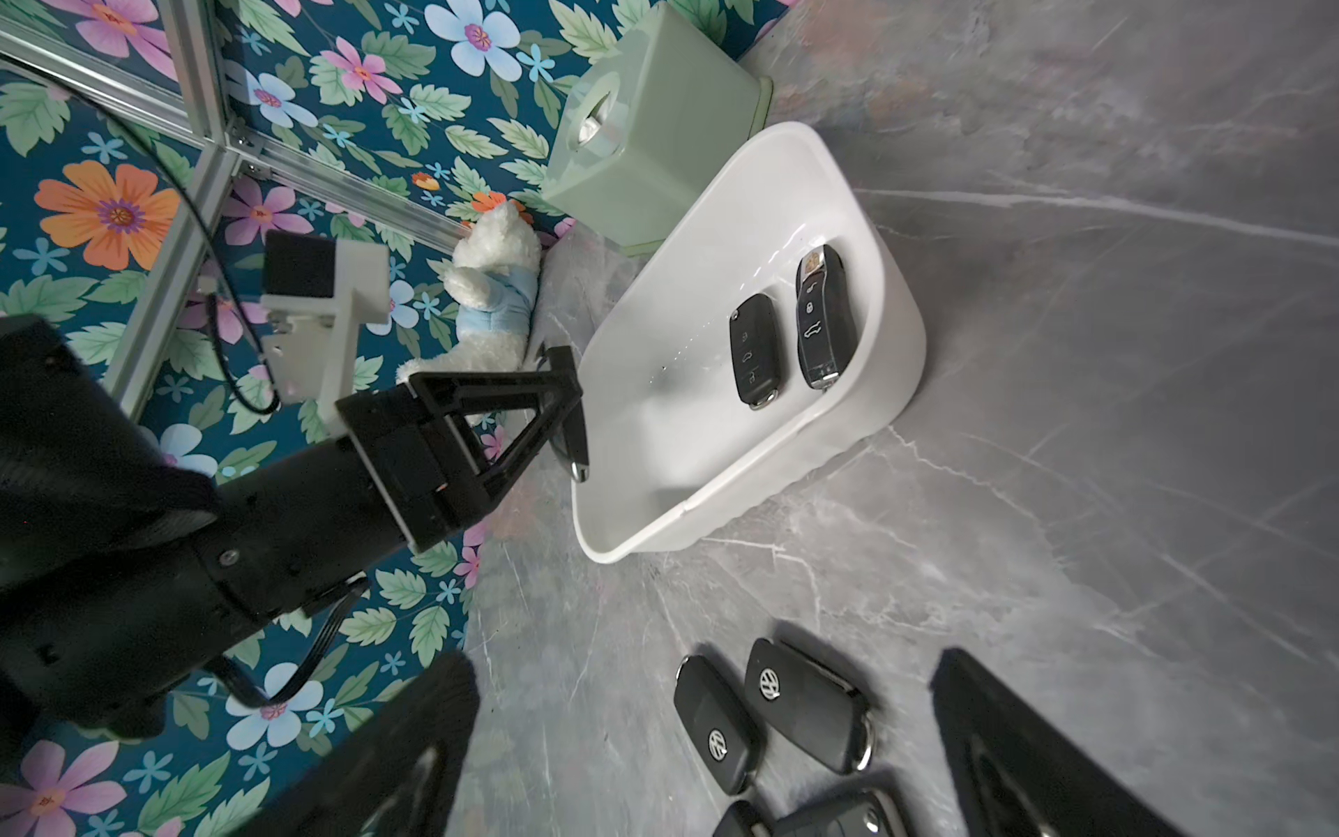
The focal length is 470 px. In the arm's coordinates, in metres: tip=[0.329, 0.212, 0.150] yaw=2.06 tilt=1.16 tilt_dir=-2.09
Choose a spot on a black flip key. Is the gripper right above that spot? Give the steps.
Black flip key: pixel (802, 699)
Spot straight below the gripper: (982, 660)
Offset right in the picture ~ -0.075 m
Offset up in the picture ~ -0.018 m
Picture right, in the arm's axes = (cos(yaw), sin(yaw)) = (cos(2.06), sin(2.06)) = (-0.470, 0.883)
Picture up, in the arm's axes = (-sin(yaw), cos(yaw)) = (-0.883, -0.470)
Move = offset right * picture right + offset up * picture up = -0.075 * (-0.470, 0.883) + (-0.018) * (-0.883, -0.470) = (0.051, -0.058) m
Goal = tip + move = (0.329, 0.212) + (0.051, -0.058) = (0.380, 0.154) m
Length of the move = sqrt(0.051**2 + (-0.058)**2) = 0.077 m
Lined up (within 0.02 m)? 0.077 >= 0.02, so no
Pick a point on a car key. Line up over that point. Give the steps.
Car key: pixel (825, 326)
Spot straight below the gripper: (982, 660)
Offset right in the picture ~ -0.033 m
Offset up in the picture ~ 0.143 m
Picture right, in the arm's axes = (cos(yaw), sin(yaw)) = (cos(2.06), sin(2.06)) = (-0.470, 0.883)
Picture up, in the arm's axes = (-sin(yaw), cos(yaw)) = (-0.883, -0.470)
Move = offset right * picture right + offset up * picture up = -0.033 * (-0.470, 0.883) + 0.143 * (-0.883, -0.470) = (-0.111, -0.096) m
Goal = tip + move = (0.329, 0.212) + (-0.111, -0.096) = (0.218, 0.116) m
Length of the move = sqrt((-0.111)**2 + (-0.096)**2) = 0.147 m
Lined up to begin with (within 0.02 m)? 0.147 >= 0.02, so no
